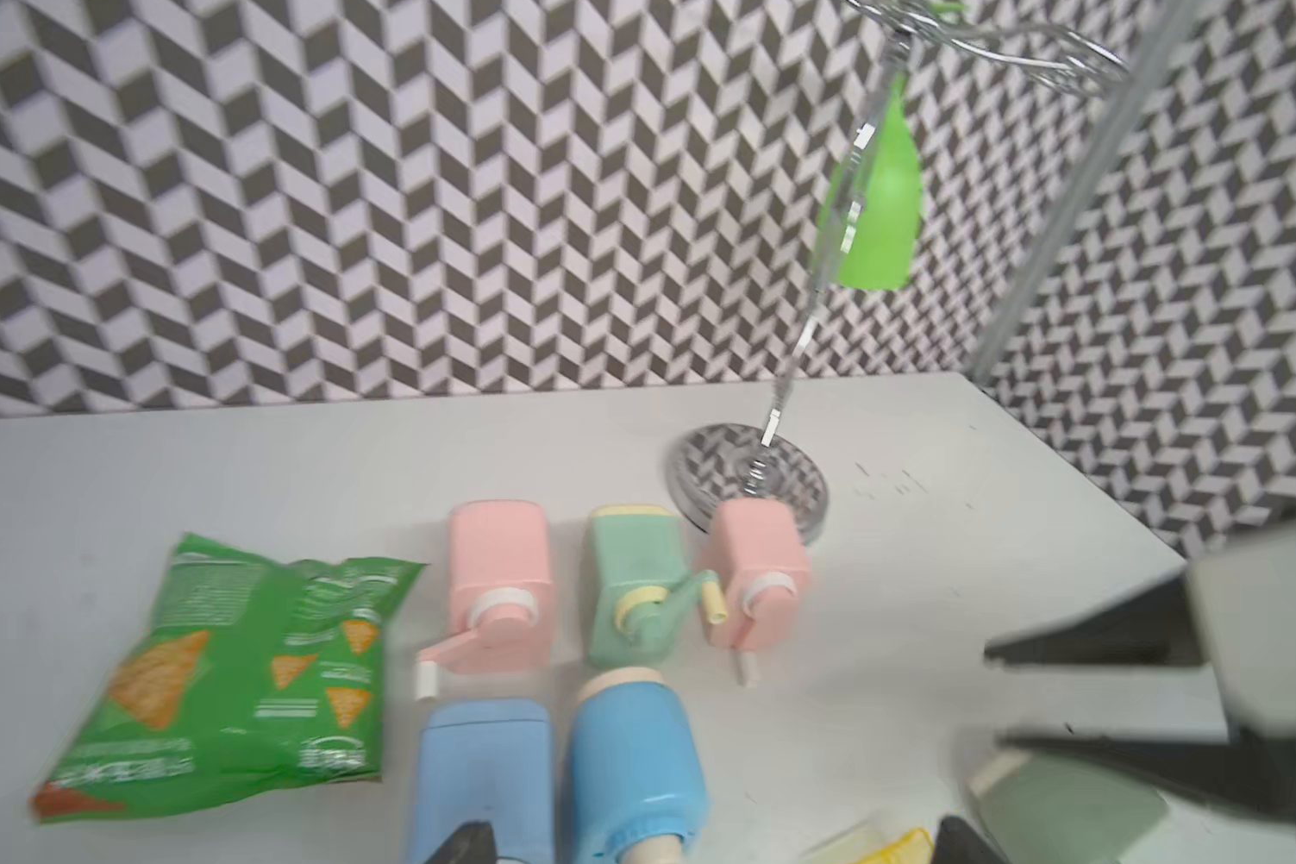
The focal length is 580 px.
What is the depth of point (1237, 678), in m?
0.125
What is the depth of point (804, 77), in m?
0.507
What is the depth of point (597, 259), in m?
0.538
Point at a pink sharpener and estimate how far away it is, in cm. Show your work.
Position in the image: (504, 597)
Opposite edges: (486, 501), (486, 673)
Span in pixels = 673 - 501 = 172 px
Actual span ≈ 9.5 cm
Depth = focal length · actual span / span in pixels = 580 · 9.5 / 172 = 32.0 cm
